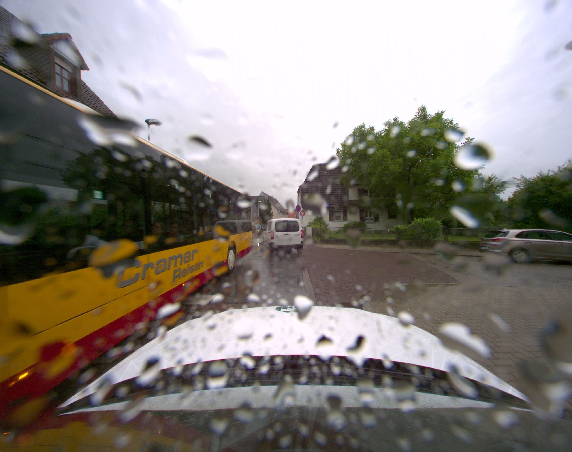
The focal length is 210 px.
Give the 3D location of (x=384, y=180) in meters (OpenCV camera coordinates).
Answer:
(7.58, -3.47, 17.16)

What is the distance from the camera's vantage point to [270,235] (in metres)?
10.9

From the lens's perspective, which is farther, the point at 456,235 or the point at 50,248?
the point at 456,235

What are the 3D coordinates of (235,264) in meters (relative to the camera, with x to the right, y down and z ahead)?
(-1.78, 1.26, 6.97)

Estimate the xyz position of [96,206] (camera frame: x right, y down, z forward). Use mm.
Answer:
(-4285, -393, 4743)

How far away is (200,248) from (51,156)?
115 inches

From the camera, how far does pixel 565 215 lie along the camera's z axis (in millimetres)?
13834

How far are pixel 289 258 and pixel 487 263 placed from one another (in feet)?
27.2

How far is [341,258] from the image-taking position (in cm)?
933

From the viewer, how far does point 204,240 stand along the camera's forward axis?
4.67 m

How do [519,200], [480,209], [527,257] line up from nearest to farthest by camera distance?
[527,257]
[519,200]
[480,209]

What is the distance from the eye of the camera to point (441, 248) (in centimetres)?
1312

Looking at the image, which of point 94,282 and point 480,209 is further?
point 480,209

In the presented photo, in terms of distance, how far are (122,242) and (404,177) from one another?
2229 cm

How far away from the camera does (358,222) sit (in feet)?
71.8

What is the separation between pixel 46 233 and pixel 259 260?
7417 mm

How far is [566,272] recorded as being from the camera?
720 cm

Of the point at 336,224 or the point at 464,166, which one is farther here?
the point at 336,224

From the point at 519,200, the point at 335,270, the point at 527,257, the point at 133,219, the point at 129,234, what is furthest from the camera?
the point at 519,200

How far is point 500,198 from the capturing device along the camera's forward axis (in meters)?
30.4

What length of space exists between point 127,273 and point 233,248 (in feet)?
14.6

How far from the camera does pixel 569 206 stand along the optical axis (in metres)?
13.6

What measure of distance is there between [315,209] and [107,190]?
21.2 m
